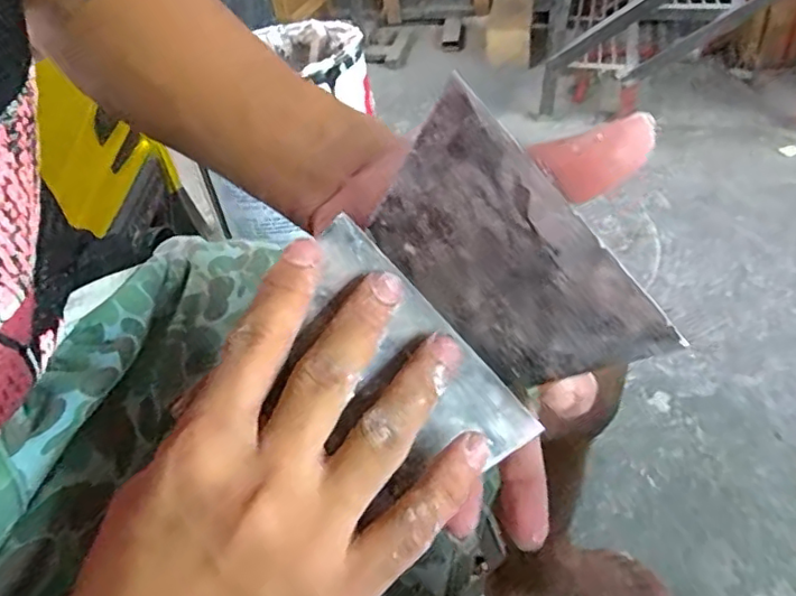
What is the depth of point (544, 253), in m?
0.23
